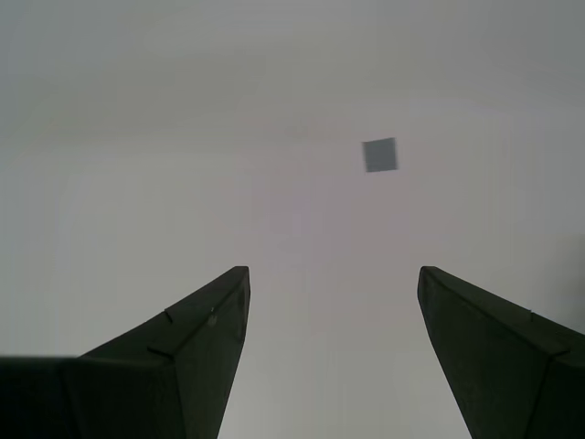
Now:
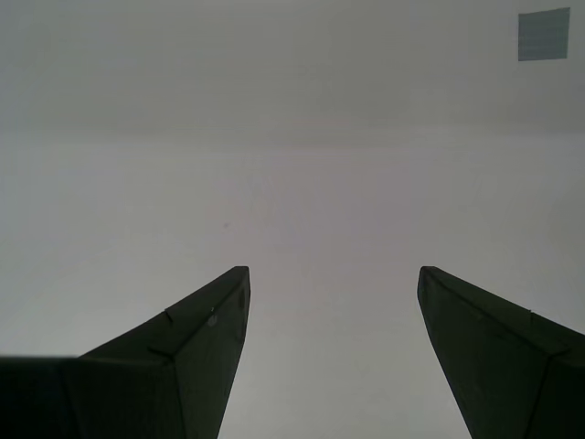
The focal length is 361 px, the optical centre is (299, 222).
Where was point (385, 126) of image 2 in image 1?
[271, 238]
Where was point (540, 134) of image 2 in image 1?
[380, 236]
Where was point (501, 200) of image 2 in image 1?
[358, 285]
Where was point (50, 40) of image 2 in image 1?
[32, 189]
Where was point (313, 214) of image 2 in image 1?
hidden
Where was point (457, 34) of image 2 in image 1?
[314, 171]
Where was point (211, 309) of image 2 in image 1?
on the gripper
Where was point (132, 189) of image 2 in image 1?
[91, 295]
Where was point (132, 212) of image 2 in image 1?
[92, 312]
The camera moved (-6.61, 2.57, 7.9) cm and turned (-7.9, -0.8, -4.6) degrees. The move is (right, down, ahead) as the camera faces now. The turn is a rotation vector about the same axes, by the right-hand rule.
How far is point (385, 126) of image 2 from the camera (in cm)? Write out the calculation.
Match in image 1: (271, 238)
Lens distortion: small
Without the rotation = (271, 238) rotated by (7.9, 0.8, 4.6) degrees = (277, 186)
Disparity in x = 277 - 385 = -108 px
Pixels from centre = 277 - 299 = -22 px
Depth = (focal length * move right - pixels from centre * move ahead) / disparity = (361 * (-6.61) - (-22) * 7.9) / (-108) = (-2386.21 - (-173.8)) / (-108) = -2212.41 / (-108) = 20.5 cm
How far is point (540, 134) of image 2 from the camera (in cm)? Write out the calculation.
Match in image 1: (380, 236)
Lens distortion: small
Without the rotation = (380, 236) rotated by (7.9, 0.8, 4.6) degrees = (386, 193)
Disparity in x = 386 - 540 = -154 px
Pixels from centre = 386 - 299 = 87 px
Depth = (focal length * move right - pixels from centre * move ahead) / disparity = (361 * (-6.61) - 87 * 7.9) / (-154) = (-2386.21 - 687.3) / (-154) = -3073.51 / (-154) = 20.0 cm
